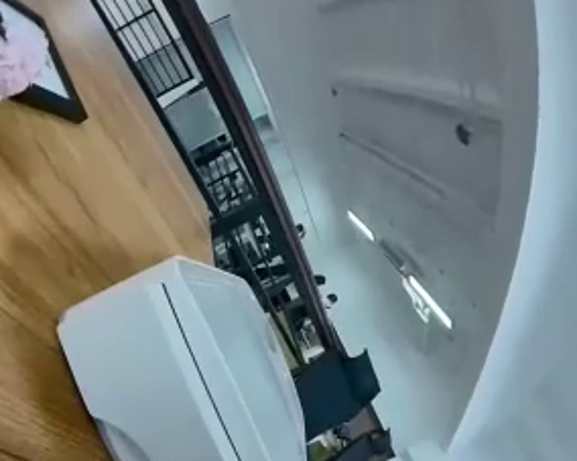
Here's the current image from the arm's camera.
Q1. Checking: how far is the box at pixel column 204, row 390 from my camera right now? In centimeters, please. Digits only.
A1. 12.3

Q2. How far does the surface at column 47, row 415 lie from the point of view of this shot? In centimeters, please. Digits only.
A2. 9.8

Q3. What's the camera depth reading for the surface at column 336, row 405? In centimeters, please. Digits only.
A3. 151.8

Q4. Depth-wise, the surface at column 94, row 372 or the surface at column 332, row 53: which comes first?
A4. surface at column 94, row 372

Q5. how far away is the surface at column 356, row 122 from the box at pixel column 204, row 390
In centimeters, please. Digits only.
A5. 568.0

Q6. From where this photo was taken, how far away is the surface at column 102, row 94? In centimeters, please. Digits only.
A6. 42.3

